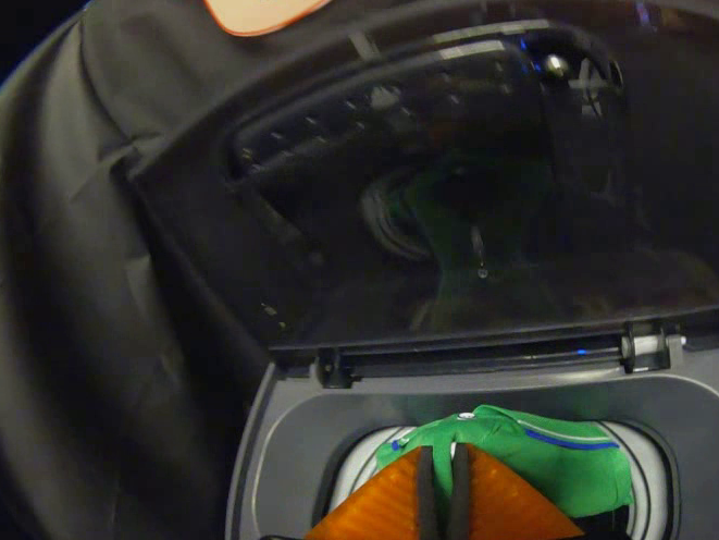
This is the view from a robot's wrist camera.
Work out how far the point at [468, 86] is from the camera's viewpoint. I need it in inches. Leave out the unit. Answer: 4.8
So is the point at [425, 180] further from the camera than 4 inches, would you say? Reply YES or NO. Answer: YES.
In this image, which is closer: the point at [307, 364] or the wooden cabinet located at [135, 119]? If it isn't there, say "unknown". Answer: unknown
